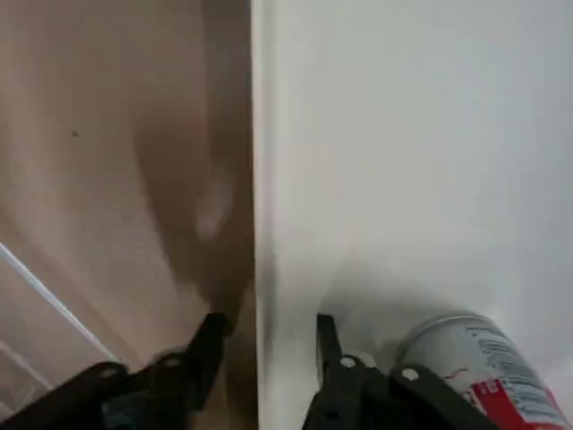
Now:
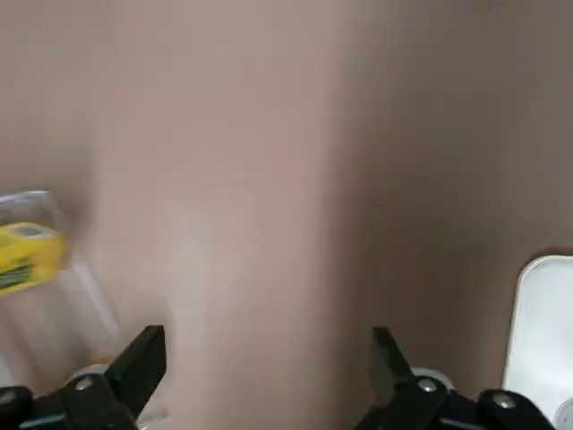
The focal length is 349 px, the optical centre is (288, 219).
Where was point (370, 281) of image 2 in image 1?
out of view
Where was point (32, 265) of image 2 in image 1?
out of view
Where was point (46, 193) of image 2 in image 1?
out of view
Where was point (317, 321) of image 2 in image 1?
out of view
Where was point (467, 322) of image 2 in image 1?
out of view
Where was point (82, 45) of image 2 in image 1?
out of view
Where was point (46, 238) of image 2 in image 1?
out of view
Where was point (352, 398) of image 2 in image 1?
out of view
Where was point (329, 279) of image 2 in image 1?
out of view
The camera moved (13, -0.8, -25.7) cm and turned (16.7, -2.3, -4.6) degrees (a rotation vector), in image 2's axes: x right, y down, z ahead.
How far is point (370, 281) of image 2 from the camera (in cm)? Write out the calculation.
In image 1: out of view, so can't triangulate
Depth by eye ≈ 38.2 cm
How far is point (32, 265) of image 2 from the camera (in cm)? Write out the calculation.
In image 1: out of view, so can't triangulate
Depth by eye ≈ 35.9 cm
